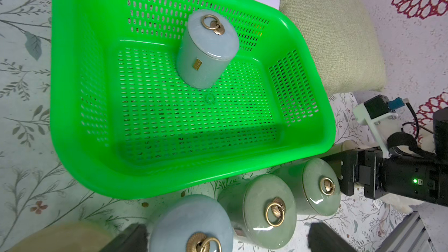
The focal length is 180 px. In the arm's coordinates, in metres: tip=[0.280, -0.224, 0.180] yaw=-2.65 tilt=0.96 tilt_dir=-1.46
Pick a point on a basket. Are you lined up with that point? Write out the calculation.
Basket: pixel (182, 178)
Spot straight below the gripper: (189, 224)
Gap right in the picture ~ -0.010 m
Gap up in the picture ~ 0.036 m
Picture right, in the arm's axes = (cos(yaw), sin(yaw)) = (cos(-2.65), sin(-2.65)) = (-0.882, -0.472)
Picture up, in the arm's axes = (-sin(yaw), cos(yaw)) = (0.472, -0.882)
Move = gap right * picture right + gap up * picture up = -0.010 * (-0.882, -0.472) + 0.036 * (0.472, -0.882) = (0.026, -0.027) m
New position = tip + move = (0.280, -0.224) + (0.026, -0.027) = (0.306, -0.251) m
Distance to move = sqrt(0.026**2 + (-0.027)**2) = 0.037 m
Lined up (within 0.02 m)? 0.037 >= 0.02, so no
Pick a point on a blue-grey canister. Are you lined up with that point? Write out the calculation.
Blue-grey canister: pixel (190, 245)
Spot straight below the gripper: (189, 224)
Gap right in the picture ~ 0.002 m
Gap up in the picture ~ -0.015 m
Picture right, in the arm's axes = (cos(yaw), sin(yaw)) = (cos(-2.65), sin(-2.65)) = (-0.882, -0.472)
Picture up, in the arm's axes = (-sin(yaw), cos(yaw)) = (0.472, -0.882)
Move = gap right * picture right + gap up * picture up = 0.002 * (-0.882, -0.472) + (-0.015) * (0.472, -0.882) = (-0.009, 0.012) m
New position = tip + move = (0.280, -0.224) + (-0.009, 0.012) = (0.271, -0.212) m
Distance to move = sqrt((-0.009)**2 + 0.012**2) = 0.015 m
Lined up (within 0.02 m)? 0.015 < 0.02, so yes
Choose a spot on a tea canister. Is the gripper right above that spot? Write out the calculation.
Tea canister: pixel (207, 50)
Spot straight below the gripper: (189, 224)
Gap right in the picture ~ 0.008 m
Gap up in the picture ~ 0.195 m
Picture right, in the arm's axes = (cos(yaw), sin(yaw)) = (cos(-2.65), sin(-2.65)) = (-0.882, -0.472)
Picture up, in the arm's axes = (-sin(yaw), cos(yaw)) = (0.472, -0.882)
Move = gap right * picture right + gap up * picture up = 0.008 * (-0.882, -0.472) + 0.195 * (0.472, -0.882) = (0.085, -0.176) m
New position = tip + move = (0.280, -0.224) + (0.085, -0.176) = (0.365, -0.400) m
Distance to move = sqrt(0.085**2 + (-0.176)**2) = 0.195 m
Lined up (within 0.02 m)? 0.195 >= 0.02, so no
